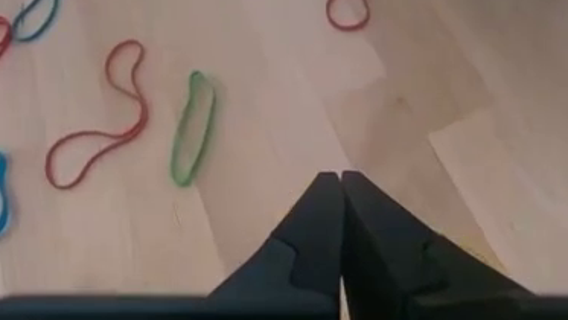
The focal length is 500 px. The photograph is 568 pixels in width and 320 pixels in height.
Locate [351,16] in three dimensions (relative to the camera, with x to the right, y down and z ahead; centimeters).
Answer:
(4.6, -9.9, 33.3)

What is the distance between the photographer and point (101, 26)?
1.251ft

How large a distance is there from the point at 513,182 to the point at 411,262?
0.767 ft

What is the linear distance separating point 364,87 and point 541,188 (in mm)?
116

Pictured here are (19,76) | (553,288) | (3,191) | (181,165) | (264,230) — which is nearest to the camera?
(553,288)

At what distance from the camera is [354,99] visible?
0.31 metres

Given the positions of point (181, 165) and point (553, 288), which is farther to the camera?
point (181, 165)

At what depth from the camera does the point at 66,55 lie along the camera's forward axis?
1.246 ft

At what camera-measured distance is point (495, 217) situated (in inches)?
10.63

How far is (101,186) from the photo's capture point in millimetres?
332

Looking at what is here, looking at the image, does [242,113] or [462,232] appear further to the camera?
[242,113]

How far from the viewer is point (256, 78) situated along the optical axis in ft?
1.09

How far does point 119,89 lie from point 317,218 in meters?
0.31

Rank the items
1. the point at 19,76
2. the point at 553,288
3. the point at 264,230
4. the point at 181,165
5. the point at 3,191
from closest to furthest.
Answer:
the point at 553,288 < the point at 264,230 < the point at 181,165 < the point at 3,191 < the point at 19,76

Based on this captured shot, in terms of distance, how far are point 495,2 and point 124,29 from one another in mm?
268

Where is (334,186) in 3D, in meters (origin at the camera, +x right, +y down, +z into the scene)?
(0.010, 0.005, 0.095)

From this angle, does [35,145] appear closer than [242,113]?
No

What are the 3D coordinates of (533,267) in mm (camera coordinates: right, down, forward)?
(129, 55, 258)

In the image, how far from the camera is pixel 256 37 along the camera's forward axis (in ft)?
1.13

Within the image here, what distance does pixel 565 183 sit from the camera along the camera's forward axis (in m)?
0.27

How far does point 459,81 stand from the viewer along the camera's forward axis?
0.30m

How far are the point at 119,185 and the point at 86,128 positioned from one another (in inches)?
2.16

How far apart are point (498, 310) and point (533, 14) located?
31.3cm
